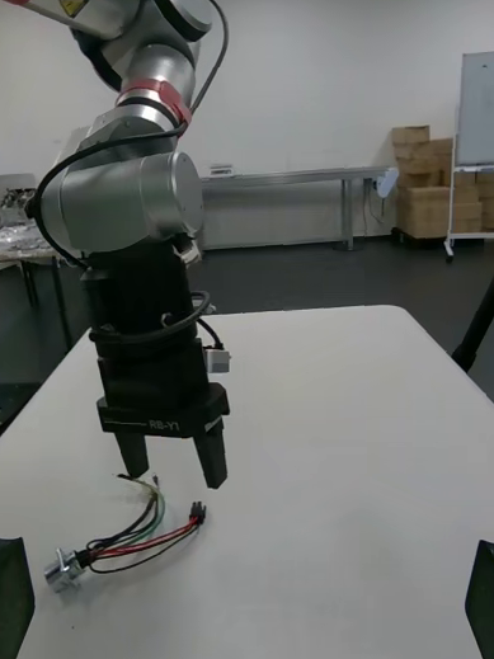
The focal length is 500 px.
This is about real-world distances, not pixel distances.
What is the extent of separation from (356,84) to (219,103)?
1.434 m

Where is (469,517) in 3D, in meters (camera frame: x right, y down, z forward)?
(0.231, 0.195, 0.518)

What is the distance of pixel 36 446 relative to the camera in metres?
0.707

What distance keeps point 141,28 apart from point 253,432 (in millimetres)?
504

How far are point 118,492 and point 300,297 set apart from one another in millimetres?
3353

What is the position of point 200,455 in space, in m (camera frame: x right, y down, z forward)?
(-0.040, 0.106, 0.428)

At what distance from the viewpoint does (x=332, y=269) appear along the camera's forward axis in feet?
14.957

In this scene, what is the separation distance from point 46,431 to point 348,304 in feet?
10.336

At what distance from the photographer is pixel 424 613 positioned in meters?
0.417

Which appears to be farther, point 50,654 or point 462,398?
point 462,398

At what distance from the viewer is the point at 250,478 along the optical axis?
23.95 inches

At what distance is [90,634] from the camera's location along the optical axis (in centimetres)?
42.2

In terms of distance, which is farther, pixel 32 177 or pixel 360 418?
pixel 32 177

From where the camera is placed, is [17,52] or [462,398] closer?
[462,398]

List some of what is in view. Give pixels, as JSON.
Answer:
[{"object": "wire harness", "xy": [136, 533]}]

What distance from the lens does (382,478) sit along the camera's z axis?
23.28 inches

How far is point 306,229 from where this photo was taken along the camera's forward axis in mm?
5472

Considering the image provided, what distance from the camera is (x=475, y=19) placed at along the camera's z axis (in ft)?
16.017
